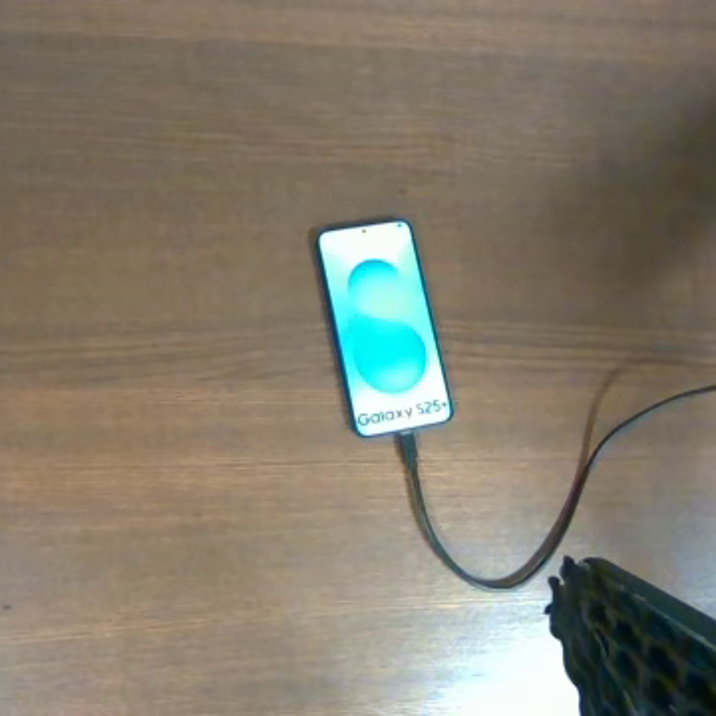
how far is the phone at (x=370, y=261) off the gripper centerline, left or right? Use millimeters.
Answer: Close to 76mm right.
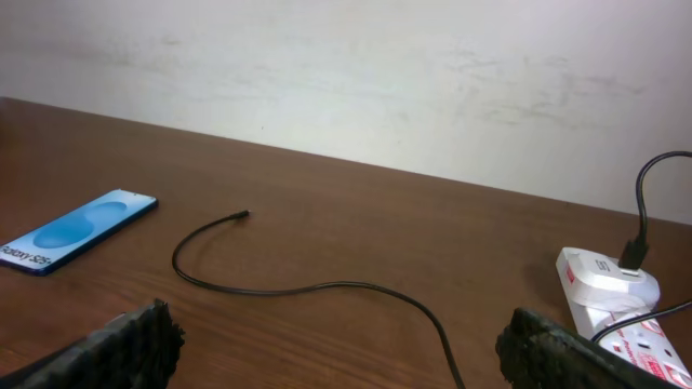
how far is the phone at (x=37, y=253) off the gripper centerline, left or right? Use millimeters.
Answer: Close to 316mm left.
